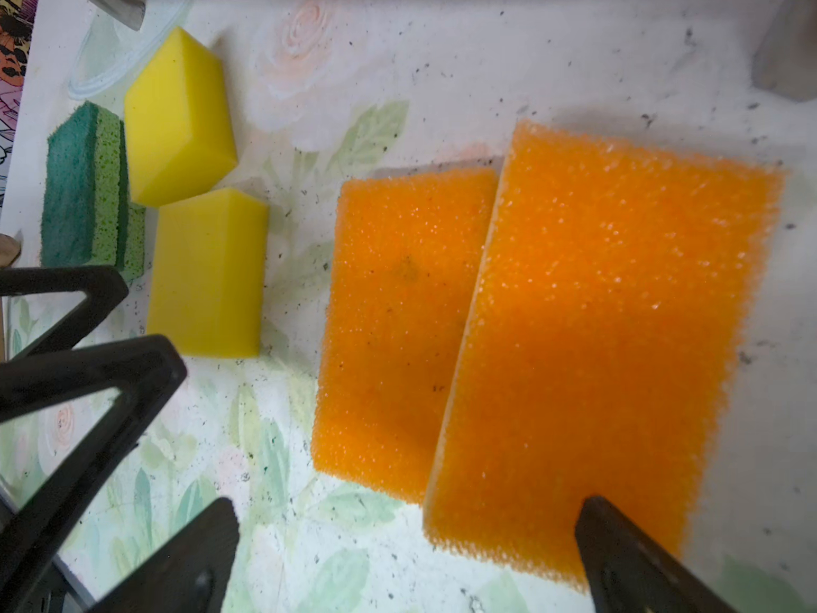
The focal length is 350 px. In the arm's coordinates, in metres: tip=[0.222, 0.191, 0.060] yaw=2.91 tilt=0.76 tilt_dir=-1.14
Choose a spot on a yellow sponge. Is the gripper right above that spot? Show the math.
Yellow sponge: pixel (180, 140)
Spot straight below the gripper: (424, 501)
Gap right in the picture ≈ -0.165 m
Gap up in the picture ≈ 0.158 m
Picture right, in the arm's axes = (cos(yaw), sin(yaw)) = (cos(2.91), sin(2.91)) = (-0.973, 0.230)
Picture up, in the arm's axes = (-sin(yaw), cos(yaw)) = (-0.230, -0.973)
Move = gap right × picture right + gap up × picture up = -0.165 × (-0.973, 0.230) + 0.158 × (-0.230, -0.973) = (0.124, -0.192) m
Goal = tip + move = (0.222, 0.191) + (0.124, -0.192) = (0.346, -0.001) m
Distance to move = √(0.124² + (-0.192)²) = 0.229 m
Lined up (within 0.02 m)? 0.229 ≥ 0.02, so no
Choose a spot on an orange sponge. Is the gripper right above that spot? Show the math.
Orange sponge: pixel (620, 274)
Spot straight below the gripper: (424, 501)
Gap right in the picture ≈ 0.054 m
Gap up in the picture ≈ 0.060 m
Picture right, in the arm's axes = (cos(yaw), sin(yaw)) = (cos(2.91), sin(2.91)) = (-0.973, 0.230)
Picture up, in the arm's axes = (-sin(yaw), cos(yaw)) = (-0.230, -0.973)
Move = gap right × picture right + gap up × picture up = 0.054 × (-0.973, 0.230) + 0.060 × (-0.230, -0.973) = (-0.066, -0.046) m
Goal = tip + move = (0.222, 0.191) + (-0.066, -0.046) = (0.156, 0.145) m
Distance to move = √((-0.066)² + (-0.046)²) = 0.080 m
Lined up (within 0.02 m)? 0.080 ≥ 0.02, so no
